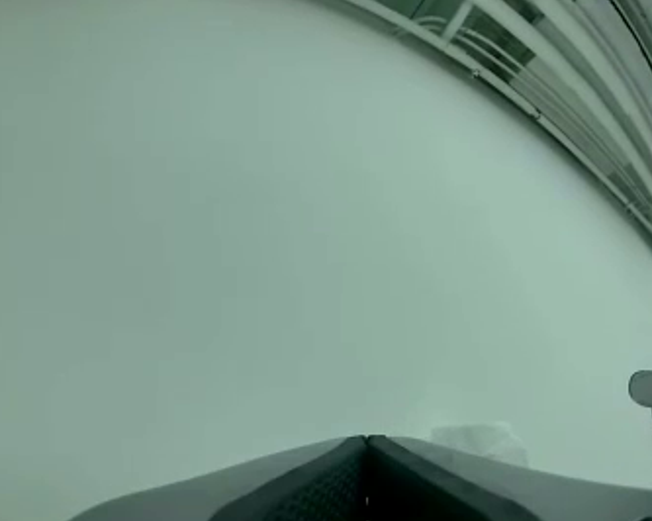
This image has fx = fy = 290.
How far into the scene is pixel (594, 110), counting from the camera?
From where the picture was taken, pixel (594, 110) is about 118.2 cm away.
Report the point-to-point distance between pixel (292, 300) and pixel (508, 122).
In the real scene, pixel (292, 300) and pixel (508, 122) are separated by 135.8 cm, point to point.
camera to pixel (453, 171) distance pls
In this image, the depth of pixel (453, 171) is roughly 64.6 cm.
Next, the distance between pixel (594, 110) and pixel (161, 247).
The vector from pixel (594, 110) to pixel (161, 247) has a length of 203.6 cm.
